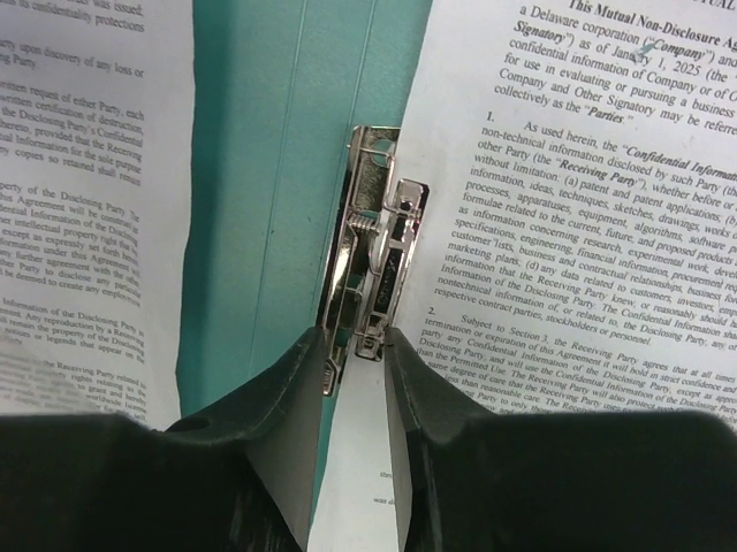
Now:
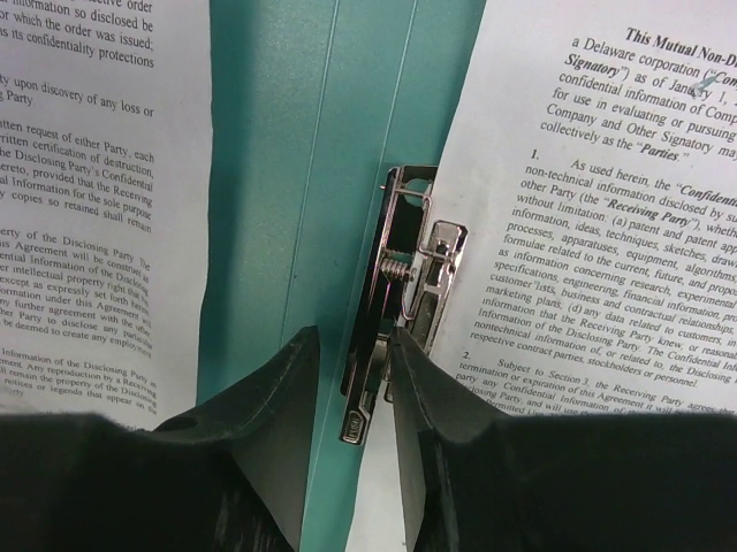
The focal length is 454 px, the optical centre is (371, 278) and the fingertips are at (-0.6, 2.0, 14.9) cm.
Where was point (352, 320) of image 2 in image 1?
[323, 275]
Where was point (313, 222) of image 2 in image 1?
[288, 179]
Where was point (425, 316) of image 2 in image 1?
[391, 271]
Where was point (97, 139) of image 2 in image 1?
[93, 99]
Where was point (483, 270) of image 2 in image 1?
[444, 227]
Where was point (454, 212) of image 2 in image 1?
[416, 171]
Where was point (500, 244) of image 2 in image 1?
[460, 202]
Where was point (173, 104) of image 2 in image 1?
[161, 64]
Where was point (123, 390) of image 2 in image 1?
[114, 340]
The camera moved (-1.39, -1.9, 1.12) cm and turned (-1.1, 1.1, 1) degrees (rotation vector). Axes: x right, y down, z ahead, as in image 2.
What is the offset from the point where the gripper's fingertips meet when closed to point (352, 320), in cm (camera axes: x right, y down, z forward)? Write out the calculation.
In image 1: (323, 275)
Lens distortion: small
With the camera's turn undone = (323, 275) rotated by (1.1, -1.1, -1) degrees = (314, 267)
Disparity in y = 267 - 320 = -53 px
Pixels from centre = 267 - 278 = -11 px
Depth = (focal length * move down - pixels from centre * move ahead) / disparity = (454 * (-1.9) - (-11) * 1.12) / (-53) = (-862.6 - (-12.32)) / (-53) = -850.28 / (-53) = 16.0 cm
Right of the camera = (x - centre x) * depth / focal length = (352 - 371) * 16.0 / 454 = -0.7 cm
Down from the camera = (y - centre y) * depth / focal length = (320 - 278) * 16.0 / 454 = 1.5 cm
From the fingertips = (right, down, depth) - fingertips = (-0.7, 1.5, 16.0) - (-0.6, 2.0, 14.9) = (-0.1, -0.5, 1.1) cm
Is that point where the fingertips would close? maybe
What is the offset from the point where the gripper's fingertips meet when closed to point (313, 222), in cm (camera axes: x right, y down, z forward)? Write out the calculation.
In image 1: (288, 179)
Lens distortion: small
With the camera's turn undone = (288, 179) rotated by (1.1, -1.1, -1) degrees = (277, 171)
Disparity in y = 171 - 222 = -51 px
Pixels from centre = 171 - 278 = -107 px
Depth = (focal length * move down - pixels from centre * move ahead) / disparity = (454 * (-1.9) - (-107) * 1.12) / (-51) = (-862.6 - (-119.84)) / (-51) = -742.76 / (-51) = 14.6 cm
Right of the camera = (x - centre x) * depth / focal length = (313 - 371) * 14.6 / 454 = -1.9 cm
Down from the camera = (y - centre y) * depth / focal length = (222 - 278) * 14.6 / 454 = -1.8 cm
From the fingertips = (right, down, depth) - fingertips = (-1.9, -1.8, 14.6) - (-0.6, 2.0, 14.9) = (-1.3, -3.8, -0.3) cm
Is that point where the fingertips would close? no
